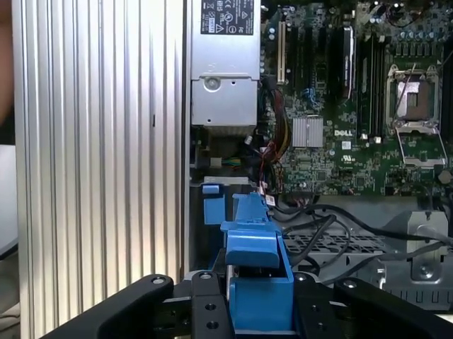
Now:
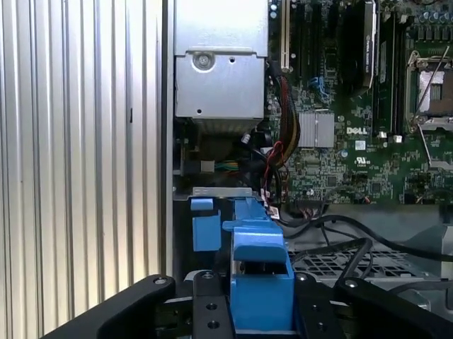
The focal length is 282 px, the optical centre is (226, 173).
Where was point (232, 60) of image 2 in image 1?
[233, 82]
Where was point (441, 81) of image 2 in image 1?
[416, 90]
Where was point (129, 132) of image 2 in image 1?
[152, 133]
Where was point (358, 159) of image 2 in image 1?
[344, 157]
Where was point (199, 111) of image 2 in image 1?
[209, 120]
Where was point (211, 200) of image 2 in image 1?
[217, 186]
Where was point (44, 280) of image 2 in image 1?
[83, 255]
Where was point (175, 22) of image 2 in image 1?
[191, 56]
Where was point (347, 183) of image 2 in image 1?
[335, 178]
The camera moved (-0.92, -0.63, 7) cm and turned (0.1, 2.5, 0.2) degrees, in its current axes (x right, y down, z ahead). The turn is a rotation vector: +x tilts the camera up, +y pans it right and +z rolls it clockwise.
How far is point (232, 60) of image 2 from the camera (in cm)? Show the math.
Same point in image 1: (233, 82)
Lens distortion: small
Without the rotation = (233, 82) rotated by (-0.1, -2.5, -0.2) degrees = (220, 83)
Disparity in y = 83 - 60 = 23 px
Pixels from centre = 83 - 173 = -90 px
Depth = (focal length · move down - pixels from centre · move ahead) / disparity = (282 · (-0.63) - (-90) · 7) / 23 = (-177.66 - (-630)) / 23 = 452.34 / 23 = 19.7 cm
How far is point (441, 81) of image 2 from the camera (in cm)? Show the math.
Same point in image 1: (416, 90)
Lens distortion: small
Without the rotation = (416, 90) rotated by (-0.1, -2.5, -0.2) degrees = (398, 92)
Disparity in x = 398 - 441 = -43 px
Pixels from centre = 398 - 226 = 172 px
Depth = (focal length · move right - pixels from centre · move ahead) / disparity = (282 · (-0.92) - 172 · 7) / (-43) = (-259.44 - 1204) / (-43) = -1463.44 / (-43) = 34.0 cm
